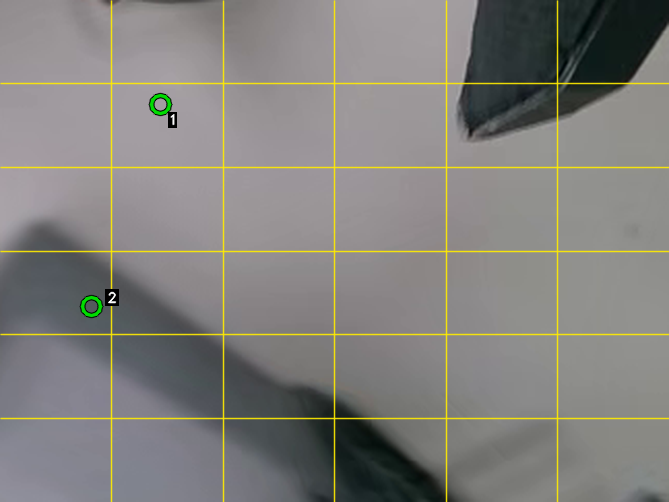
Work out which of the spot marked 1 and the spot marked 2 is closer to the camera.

spot marked 1

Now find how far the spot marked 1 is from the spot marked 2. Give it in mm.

65

